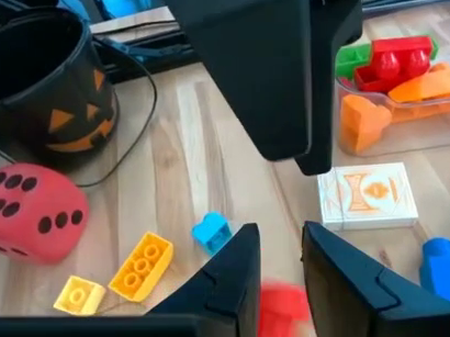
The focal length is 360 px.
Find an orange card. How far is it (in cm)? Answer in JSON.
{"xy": [368, 198], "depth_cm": 35.7}
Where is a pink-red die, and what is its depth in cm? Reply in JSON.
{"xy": [23, 213], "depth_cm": 32.9}
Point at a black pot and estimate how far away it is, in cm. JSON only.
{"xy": [25, 68], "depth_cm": 46.1}
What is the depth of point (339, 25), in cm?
14.6
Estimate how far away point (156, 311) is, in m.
0.059
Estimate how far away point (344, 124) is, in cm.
39.1
